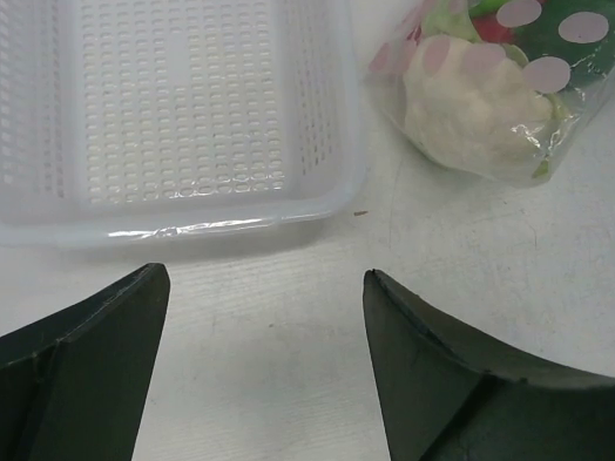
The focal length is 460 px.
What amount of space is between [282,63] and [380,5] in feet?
0.371

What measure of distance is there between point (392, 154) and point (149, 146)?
0.216m

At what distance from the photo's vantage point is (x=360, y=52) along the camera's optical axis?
0.431 meters

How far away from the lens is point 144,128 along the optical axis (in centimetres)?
39.9

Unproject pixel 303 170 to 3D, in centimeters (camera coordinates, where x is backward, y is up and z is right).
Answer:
(-40.7, 5.3, -0.4)

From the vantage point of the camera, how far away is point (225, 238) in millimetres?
393

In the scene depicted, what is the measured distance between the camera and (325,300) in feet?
1.292

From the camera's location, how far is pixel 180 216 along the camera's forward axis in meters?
0.321

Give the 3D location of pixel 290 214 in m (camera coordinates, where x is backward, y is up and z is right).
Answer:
(-0.307, 0.011, -0.012)

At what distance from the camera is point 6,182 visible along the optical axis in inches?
12.82

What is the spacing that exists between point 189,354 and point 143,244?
10.0 centimetres

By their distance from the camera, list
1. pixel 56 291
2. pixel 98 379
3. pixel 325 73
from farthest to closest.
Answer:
pixel 56 291 → pixel 325 73 → pixel 98 379

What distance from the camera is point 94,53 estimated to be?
0.405 m

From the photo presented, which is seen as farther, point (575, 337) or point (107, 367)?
point (575, 337)

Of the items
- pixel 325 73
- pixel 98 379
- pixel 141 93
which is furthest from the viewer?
pixel 141 93

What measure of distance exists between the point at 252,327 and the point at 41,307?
17.7cm

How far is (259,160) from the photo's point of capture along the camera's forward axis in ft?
1.330

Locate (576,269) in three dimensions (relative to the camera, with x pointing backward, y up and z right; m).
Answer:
(-0.419, -0.034, 0.237)

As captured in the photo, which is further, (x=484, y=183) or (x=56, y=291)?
(x=484, y=183)

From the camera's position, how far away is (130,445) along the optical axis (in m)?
0.117

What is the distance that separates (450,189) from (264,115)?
17.8 centimetres

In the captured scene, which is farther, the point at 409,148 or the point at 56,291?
the point at 409,148

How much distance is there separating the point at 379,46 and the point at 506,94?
6.28 inches
